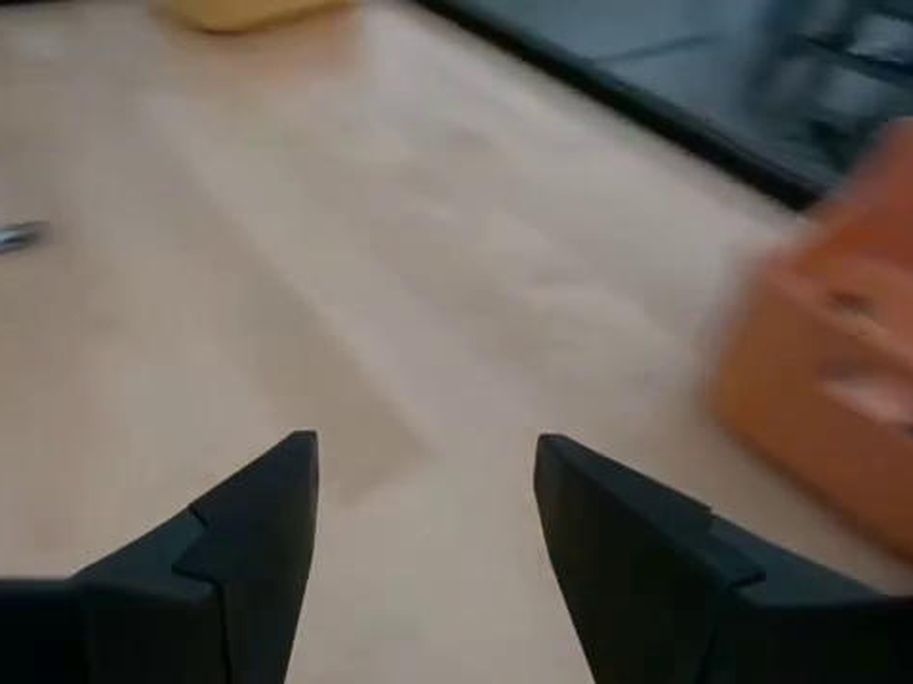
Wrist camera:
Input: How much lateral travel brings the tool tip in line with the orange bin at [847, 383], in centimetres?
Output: Right by 14.7 centimetres
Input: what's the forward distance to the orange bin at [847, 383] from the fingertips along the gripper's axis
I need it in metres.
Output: 0.091 metres
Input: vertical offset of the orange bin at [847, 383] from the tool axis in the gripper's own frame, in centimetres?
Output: Down by 2.7 centimetres
